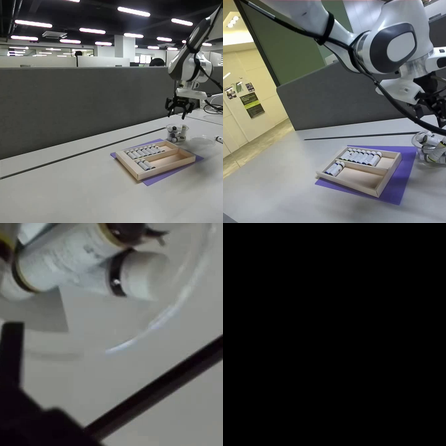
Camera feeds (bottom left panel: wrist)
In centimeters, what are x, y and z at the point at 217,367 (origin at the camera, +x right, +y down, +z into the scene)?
(7.4, 2.3, 36.8)

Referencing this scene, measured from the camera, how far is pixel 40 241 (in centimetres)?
22.3

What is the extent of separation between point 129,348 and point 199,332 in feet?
0.16

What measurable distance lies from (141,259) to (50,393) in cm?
14.5

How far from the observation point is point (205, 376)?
369mm

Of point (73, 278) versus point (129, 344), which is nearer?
point (73, 278)

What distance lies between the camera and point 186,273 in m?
0.30

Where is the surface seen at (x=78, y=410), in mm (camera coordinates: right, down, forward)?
(-24, 54, 354)

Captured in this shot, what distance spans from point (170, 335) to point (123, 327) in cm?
4.3

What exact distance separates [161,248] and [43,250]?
0.07m

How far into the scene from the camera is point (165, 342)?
0.34 m

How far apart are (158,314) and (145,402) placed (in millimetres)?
84

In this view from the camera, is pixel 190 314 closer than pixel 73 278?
No

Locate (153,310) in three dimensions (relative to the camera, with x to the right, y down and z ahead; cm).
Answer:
(2.5, -1.5, 30.9)

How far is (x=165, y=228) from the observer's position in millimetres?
216

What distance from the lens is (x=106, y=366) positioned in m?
0.34

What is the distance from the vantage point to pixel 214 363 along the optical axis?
1.201ft

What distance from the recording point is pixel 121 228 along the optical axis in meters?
0.21

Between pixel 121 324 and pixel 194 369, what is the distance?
0.268ft

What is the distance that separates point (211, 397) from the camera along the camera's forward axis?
383 mm
